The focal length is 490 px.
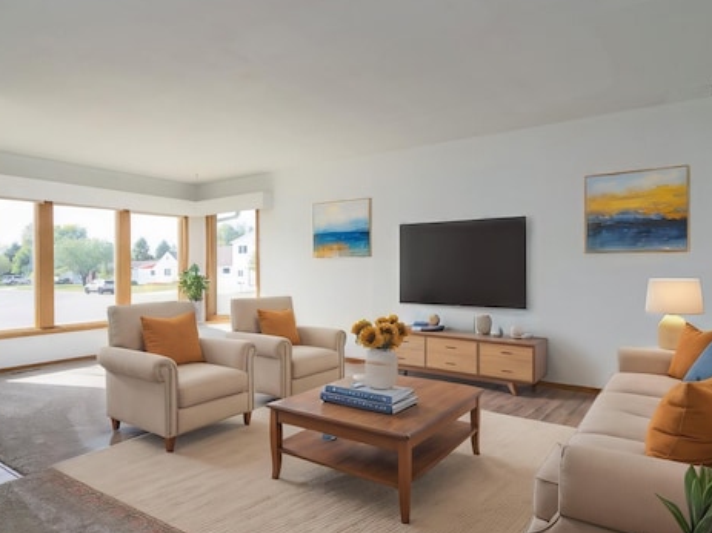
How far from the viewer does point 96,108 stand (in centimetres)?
409

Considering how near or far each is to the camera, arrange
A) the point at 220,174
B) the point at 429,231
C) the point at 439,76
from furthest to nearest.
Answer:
the point at 220,174, the point at 429,231, the point at 439,76

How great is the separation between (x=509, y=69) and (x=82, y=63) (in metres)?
2.96

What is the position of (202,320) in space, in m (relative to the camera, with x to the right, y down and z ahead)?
(-2.45, 0.85, 7.63)

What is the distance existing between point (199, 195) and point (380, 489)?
6.32m

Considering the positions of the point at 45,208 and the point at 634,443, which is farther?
the point at 45,208

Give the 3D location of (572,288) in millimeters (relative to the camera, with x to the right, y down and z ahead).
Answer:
(2072, 206, 4859)

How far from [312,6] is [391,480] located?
2.49 m

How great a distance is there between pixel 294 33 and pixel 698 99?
3503 mm

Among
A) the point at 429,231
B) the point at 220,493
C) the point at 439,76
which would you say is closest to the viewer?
the point at 220,493

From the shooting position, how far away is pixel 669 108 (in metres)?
4.41

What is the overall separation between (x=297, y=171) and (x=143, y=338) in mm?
3710

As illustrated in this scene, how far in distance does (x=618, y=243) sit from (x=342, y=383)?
9.96 ft

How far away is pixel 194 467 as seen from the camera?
117 inches

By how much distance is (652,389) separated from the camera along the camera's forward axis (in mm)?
2988

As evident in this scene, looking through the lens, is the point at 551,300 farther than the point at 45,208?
No

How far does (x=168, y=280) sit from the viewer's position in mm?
7538

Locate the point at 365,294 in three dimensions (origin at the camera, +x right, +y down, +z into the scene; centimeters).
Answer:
(10, 35, 622)

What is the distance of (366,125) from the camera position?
15.8ft

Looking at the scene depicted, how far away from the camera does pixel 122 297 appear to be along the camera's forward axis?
6.92m

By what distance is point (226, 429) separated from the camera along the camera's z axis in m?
3.68

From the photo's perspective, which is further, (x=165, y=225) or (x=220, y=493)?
(x=165, y=225)

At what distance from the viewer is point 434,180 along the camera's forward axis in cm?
567
